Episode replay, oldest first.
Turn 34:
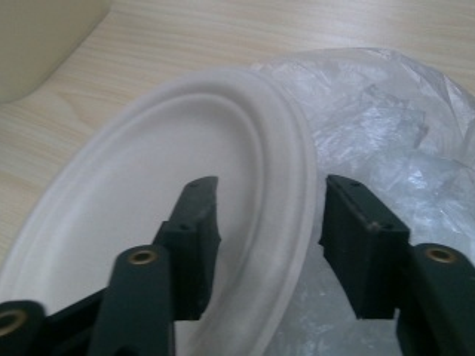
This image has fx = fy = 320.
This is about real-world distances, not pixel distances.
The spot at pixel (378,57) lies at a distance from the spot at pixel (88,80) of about 203 mm.
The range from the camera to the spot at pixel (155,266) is 64 mm.
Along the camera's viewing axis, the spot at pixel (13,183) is 204 mm out.
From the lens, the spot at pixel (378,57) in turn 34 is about 160 mm away.
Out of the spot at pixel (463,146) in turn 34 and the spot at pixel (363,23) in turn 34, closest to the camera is the spot at pixel (463,146) in turn 34.
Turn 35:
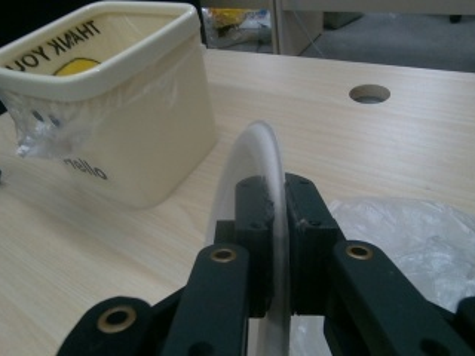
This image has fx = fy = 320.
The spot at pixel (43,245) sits 318 mm from the camera.
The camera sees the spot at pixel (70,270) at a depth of 291 mm.
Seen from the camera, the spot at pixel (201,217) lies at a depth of 310 mm.
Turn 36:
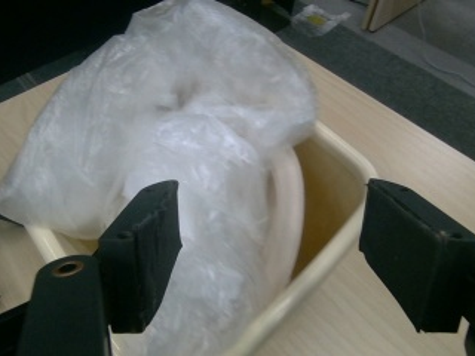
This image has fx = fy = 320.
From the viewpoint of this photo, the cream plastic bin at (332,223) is 218 mm away.
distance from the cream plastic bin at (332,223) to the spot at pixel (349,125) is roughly 209 mm
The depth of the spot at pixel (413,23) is 1600 mm.
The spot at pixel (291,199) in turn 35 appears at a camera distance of 89 mm.
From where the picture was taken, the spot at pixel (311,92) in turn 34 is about 167 mm away.
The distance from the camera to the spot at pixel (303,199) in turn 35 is 88 mm.
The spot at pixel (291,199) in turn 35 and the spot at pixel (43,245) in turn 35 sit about 314 mm from each other.
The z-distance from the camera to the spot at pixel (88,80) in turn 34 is 246 mm.
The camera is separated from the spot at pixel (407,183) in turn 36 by 345 mm.
